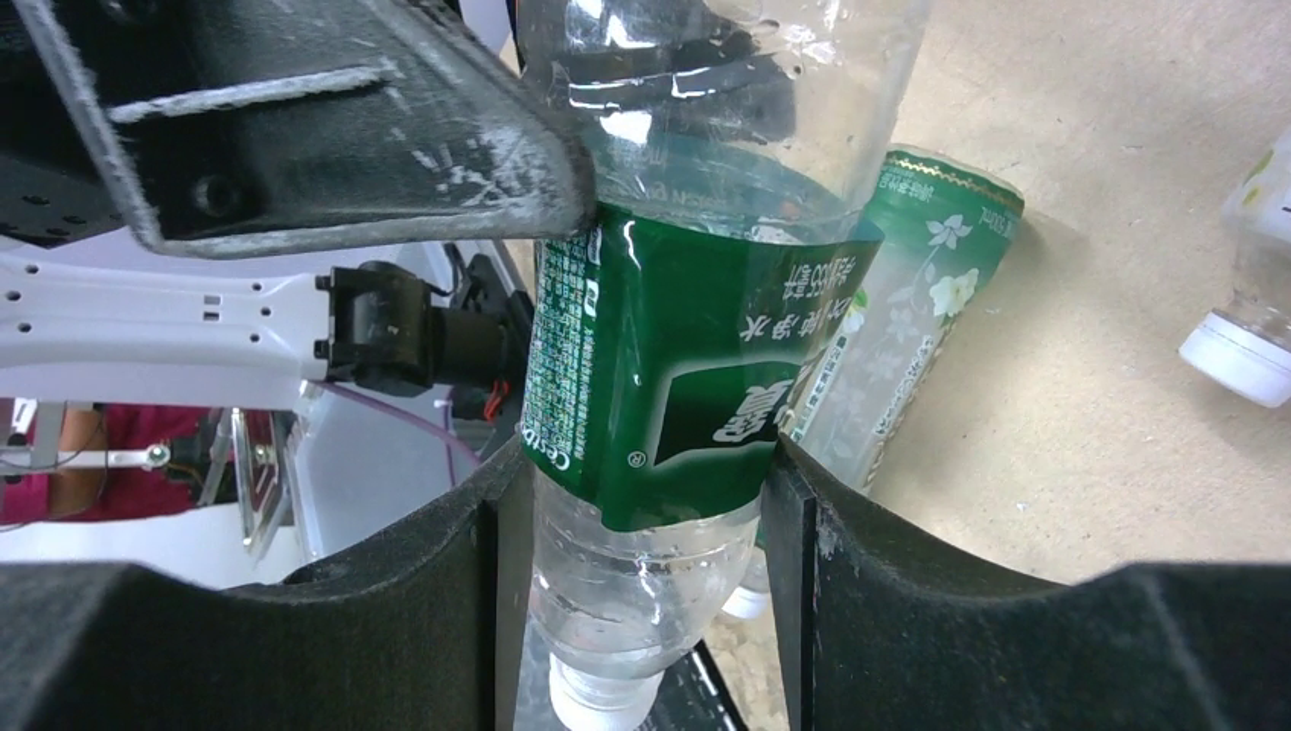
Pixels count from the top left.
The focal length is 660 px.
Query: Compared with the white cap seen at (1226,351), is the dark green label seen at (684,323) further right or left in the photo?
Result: left
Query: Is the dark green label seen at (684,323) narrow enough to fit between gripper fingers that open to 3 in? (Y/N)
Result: Y.
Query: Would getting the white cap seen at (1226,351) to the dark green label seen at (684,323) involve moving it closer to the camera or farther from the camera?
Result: closer
